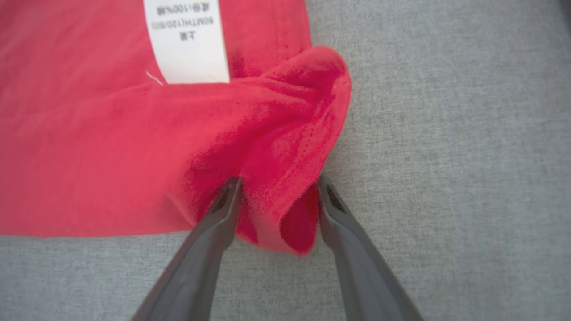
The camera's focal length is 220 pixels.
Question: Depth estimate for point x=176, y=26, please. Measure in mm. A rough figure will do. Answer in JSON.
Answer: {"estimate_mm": 76}

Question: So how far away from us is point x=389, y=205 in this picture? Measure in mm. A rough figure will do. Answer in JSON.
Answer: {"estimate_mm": 94}

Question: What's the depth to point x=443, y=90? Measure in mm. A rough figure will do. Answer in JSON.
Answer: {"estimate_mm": 97}

